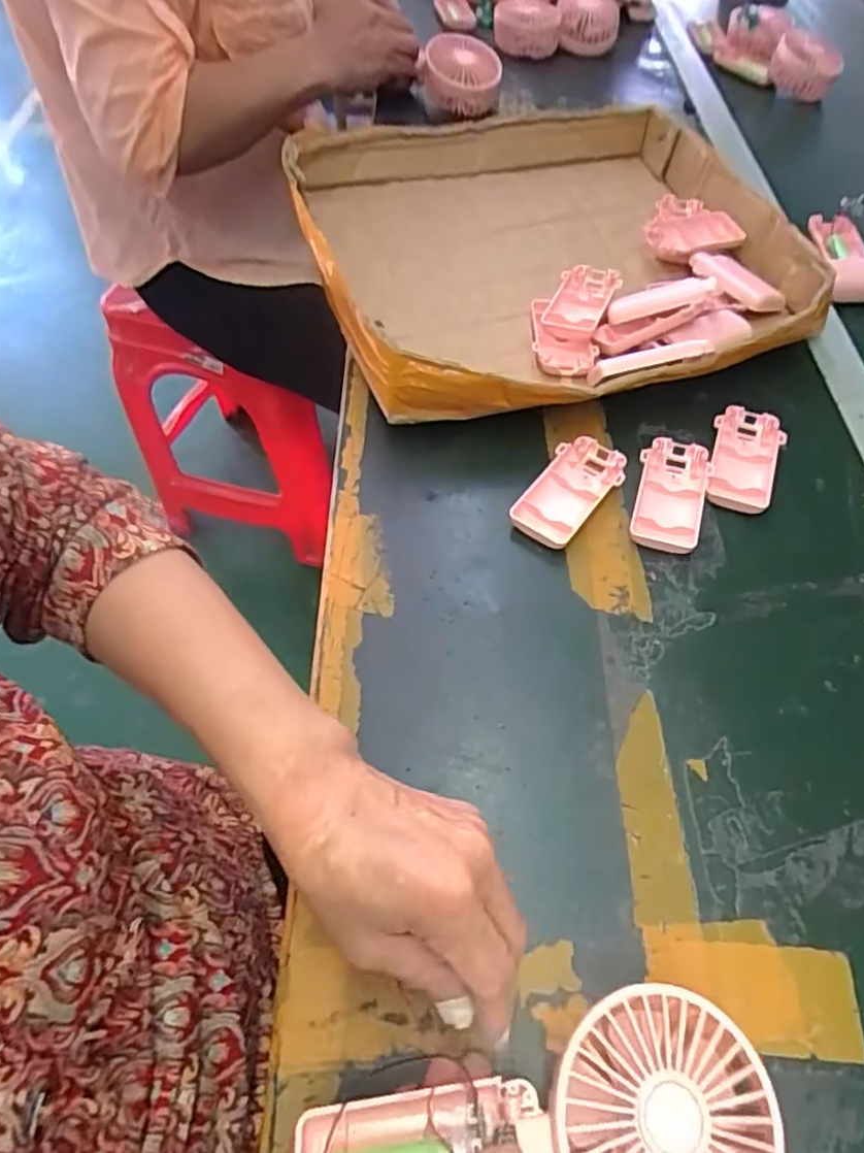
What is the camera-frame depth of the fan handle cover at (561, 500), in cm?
47.1
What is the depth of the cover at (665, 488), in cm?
47.4
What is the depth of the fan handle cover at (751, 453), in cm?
49.8
